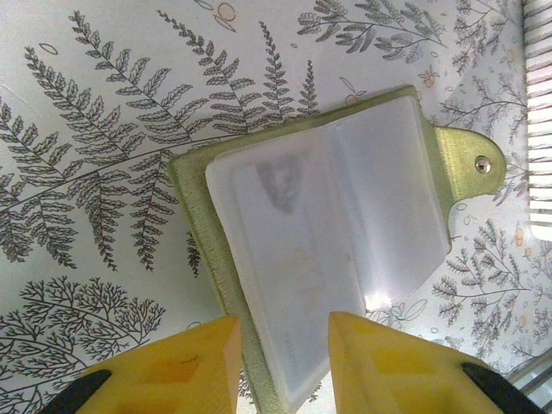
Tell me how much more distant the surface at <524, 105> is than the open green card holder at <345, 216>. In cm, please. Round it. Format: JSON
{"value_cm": 10}

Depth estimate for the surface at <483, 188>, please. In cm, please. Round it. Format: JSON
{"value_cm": 19}

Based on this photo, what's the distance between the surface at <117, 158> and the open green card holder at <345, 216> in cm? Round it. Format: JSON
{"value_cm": 10}

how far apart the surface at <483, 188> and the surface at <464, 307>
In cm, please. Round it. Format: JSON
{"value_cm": 9}

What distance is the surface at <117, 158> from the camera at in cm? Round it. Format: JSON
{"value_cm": 12}

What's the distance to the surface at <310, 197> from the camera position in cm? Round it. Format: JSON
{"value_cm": 14}

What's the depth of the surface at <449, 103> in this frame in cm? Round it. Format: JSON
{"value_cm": 21}

